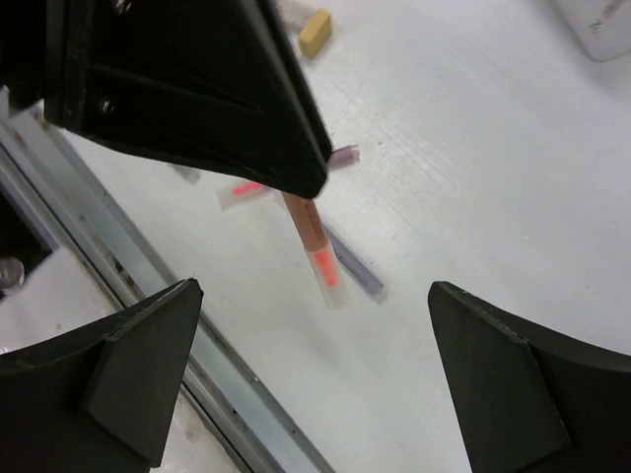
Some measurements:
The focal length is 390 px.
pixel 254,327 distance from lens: 296 millimeters.
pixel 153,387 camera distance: 109 millimeters.
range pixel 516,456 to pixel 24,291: 378 millimeters.
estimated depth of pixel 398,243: 294 millimeters.
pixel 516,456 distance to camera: 85 millimeters.
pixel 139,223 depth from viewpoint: 326 millimeters.
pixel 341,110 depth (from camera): 320 millimeters.
